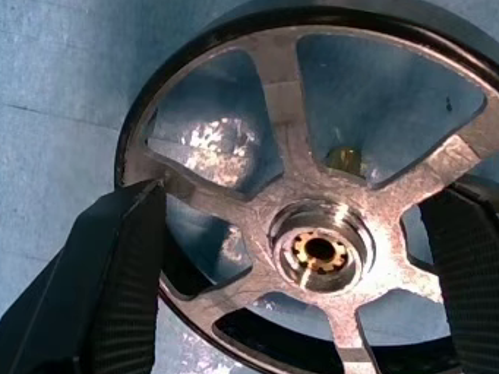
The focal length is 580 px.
**Width of the silver central hub @ (x=321, y=243) please.**
approx. 0.7 inches

**From this vantage point, how far off is the silver central hub @ (x=321, y=243)?**
approx. 4.2 inches

